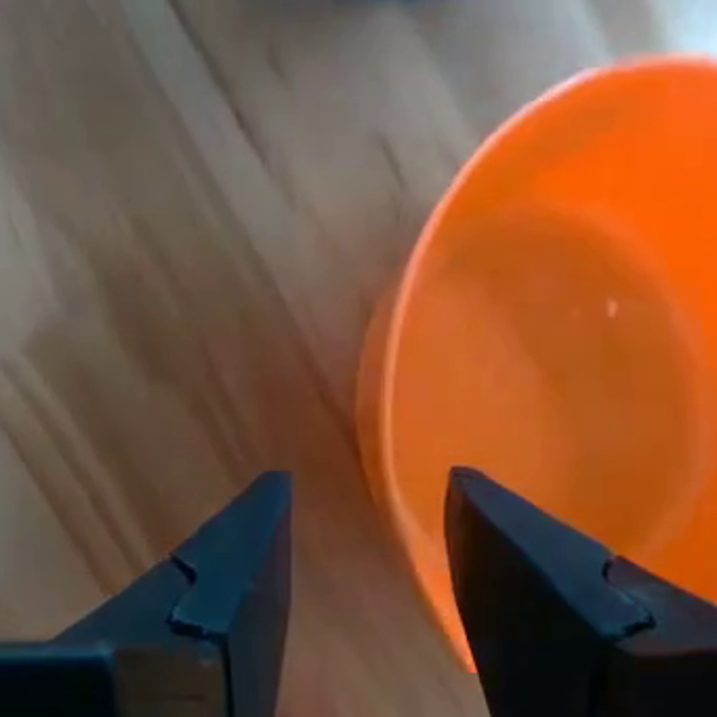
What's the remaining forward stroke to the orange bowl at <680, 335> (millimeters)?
62
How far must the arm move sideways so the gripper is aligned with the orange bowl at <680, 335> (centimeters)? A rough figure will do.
8 to the right
